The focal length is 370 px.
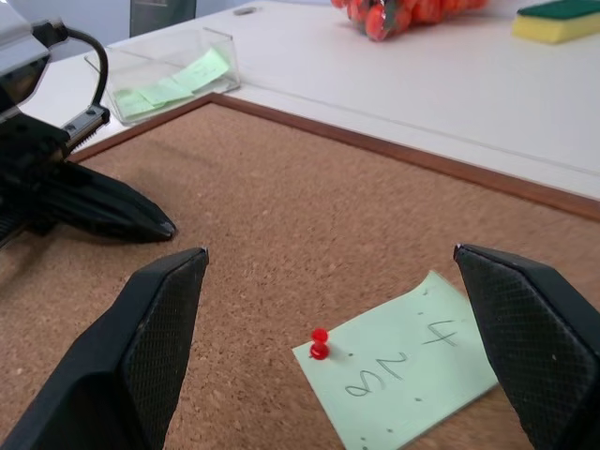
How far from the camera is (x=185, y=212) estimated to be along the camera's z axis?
0.233 m

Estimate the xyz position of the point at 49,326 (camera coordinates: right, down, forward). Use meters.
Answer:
(-0.116, 0.048, 0.173)

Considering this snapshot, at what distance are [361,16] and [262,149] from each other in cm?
37.3

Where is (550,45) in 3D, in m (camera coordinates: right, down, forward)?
(0.308, -0.218, 0.441)

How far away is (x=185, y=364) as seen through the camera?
83 mm

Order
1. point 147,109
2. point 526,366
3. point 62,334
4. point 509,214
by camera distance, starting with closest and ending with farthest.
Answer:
point 526,366 → point 62,334 → point 509,214 → point 147,109

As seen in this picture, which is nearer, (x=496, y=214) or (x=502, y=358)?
(x=502, y=358)

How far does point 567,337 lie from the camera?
0.202 feet

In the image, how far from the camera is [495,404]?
0.417ft

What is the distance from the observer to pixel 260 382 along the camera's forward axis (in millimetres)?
142

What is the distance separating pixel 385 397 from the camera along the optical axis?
0.132 meters

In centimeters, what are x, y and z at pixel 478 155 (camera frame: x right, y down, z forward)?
(13.5, -5.2, 27.1)

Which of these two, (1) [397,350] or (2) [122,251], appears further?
(2) [122,251]

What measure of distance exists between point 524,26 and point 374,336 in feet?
1.645

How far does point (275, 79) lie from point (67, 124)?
27.8 centimetres

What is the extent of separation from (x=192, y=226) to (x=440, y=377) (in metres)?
0.153

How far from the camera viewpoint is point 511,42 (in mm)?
461

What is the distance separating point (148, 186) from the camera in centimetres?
26.2

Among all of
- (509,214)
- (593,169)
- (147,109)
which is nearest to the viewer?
(509,214)

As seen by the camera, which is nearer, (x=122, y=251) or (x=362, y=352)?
(x=362, y=352)

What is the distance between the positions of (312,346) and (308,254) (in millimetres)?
55

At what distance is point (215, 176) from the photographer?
0.262 meters
